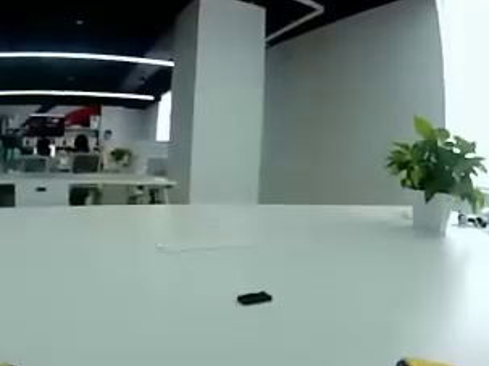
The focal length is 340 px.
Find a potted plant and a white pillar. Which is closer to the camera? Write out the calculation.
Potted plant: pixel (441, 166), depth ≈ 87.4 cm
White pillar: pixel (218, 34), depth ≈ 296.4 cm
Compare the depths: 87.4 < 296.4
Closer to the camera: potted plant
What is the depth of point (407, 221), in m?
1.056
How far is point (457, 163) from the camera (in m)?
0.847
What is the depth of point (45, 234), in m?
0.680
